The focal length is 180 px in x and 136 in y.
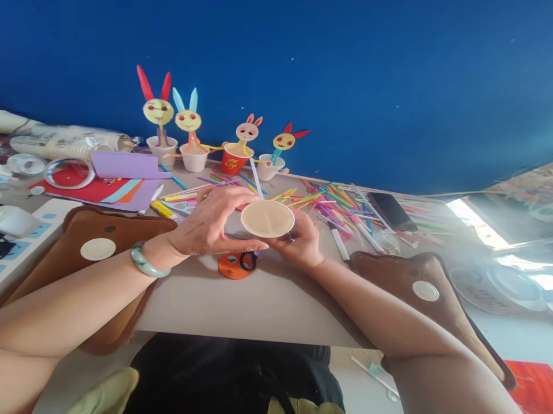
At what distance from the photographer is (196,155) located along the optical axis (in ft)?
1.356

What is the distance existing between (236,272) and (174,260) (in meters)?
0.127

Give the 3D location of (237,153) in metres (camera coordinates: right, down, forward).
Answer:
(-0.096, -0.175, 0.438)

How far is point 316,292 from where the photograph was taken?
0.344m

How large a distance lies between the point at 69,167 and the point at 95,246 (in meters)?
0.277

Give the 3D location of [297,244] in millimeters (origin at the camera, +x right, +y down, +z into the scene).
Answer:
(29, 76, 291)

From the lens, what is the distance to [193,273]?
0.279 metres

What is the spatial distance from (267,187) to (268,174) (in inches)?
1.98

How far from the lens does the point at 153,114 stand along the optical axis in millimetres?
318

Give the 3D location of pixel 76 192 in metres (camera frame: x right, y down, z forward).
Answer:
(-0.391, -0.039, 0.286)

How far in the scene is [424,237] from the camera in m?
0.563

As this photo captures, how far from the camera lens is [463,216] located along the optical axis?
28.96 inches

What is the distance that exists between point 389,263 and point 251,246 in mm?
309

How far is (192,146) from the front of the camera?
0.398m

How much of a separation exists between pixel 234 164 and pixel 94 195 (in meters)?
0.317

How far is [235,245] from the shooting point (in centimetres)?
22.0

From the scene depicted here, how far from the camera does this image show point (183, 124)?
1.160 ft
